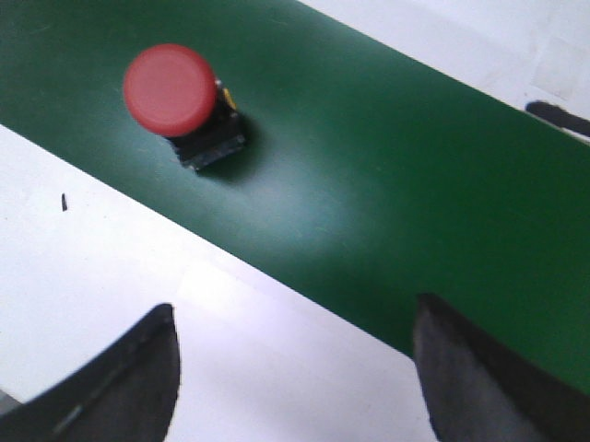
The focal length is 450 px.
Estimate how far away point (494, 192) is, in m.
0.25
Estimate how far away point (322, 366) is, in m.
0.31
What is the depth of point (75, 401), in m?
0.07
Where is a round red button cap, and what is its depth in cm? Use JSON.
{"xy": [169, 83], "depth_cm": 17.3}
